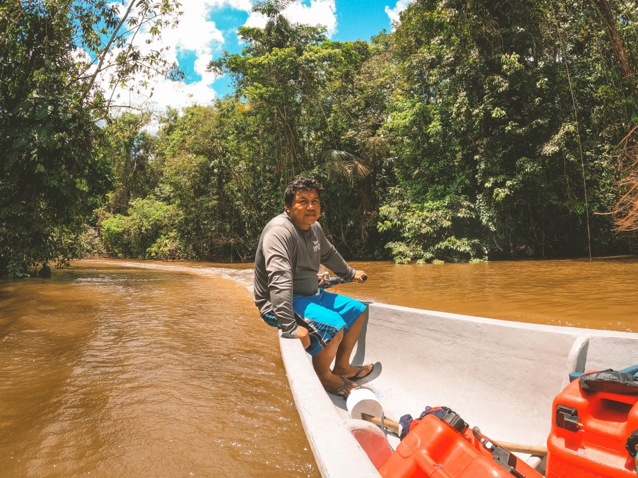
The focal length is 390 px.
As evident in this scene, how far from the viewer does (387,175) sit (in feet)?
54.2

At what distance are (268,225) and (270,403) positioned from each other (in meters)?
1.19

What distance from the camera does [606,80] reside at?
1135 centimetres

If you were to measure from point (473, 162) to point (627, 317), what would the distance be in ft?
34.1

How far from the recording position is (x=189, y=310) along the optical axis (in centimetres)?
584

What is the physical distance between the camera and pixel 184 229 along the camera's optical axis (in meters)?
20.1

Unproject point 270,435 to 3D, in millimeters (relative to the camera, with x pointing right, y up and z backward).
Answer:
(-265, -1081, -2141)

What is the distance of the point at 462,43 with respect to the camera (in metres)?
12.9

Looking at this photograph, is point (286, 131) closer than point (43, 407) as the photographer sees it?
No

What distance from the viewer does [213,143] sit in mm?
18234

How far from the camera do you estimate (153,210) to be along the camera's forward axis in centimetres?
2261

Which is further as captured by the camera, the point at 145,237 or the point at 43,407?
the point at 145,237

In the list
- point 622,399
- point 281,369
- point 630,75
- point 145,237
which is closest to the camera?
point 622,399

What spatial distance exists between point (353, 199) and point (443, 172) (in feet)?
13.0

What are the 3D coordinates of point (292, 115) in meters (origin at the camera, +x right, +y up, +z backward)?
(-1.14, 5.23, -16.47)

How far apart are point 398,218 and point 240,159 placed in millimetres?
8218

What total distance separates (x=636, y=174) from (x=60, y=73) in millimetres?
13891

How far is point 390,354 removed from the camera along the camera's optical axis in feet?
9.86

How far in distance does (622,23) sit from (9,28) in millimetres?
15258

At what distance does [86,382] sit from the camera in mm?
2895

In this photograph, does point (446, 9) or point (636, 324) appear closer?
point (636, 324)

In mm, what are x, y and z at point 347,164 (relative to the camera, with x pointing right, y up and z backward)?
(1100, 2899, -15172)

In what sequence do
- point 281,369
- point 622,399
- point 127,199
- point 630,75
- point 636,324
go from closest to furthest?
point 622,399, point 281,369, point 636,324, point 630,75, point 127,199
